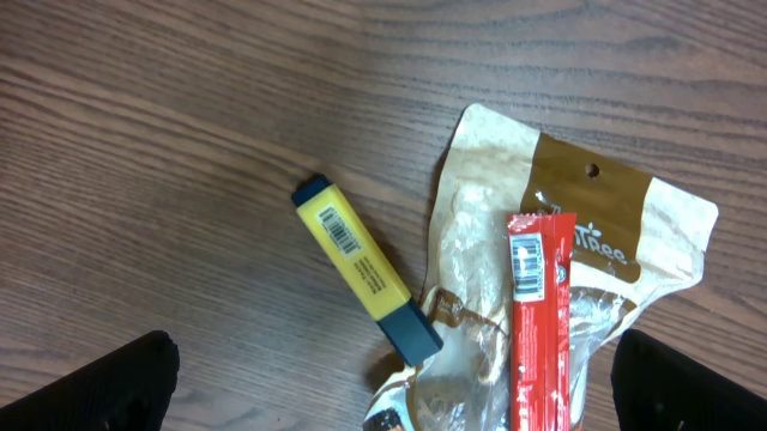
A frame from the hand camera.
**Question:** Which way should a virtual pan shift the view, left or right, so that the snack pouch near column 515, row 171 drifts toward the edge?
[A] left [B] right
**Answer:** [A]

**Question:** If you read the photo like a line of Hebrew text, does the snack pouch come after or before the middle?
[A] before [B] after
**Answer:** [A]

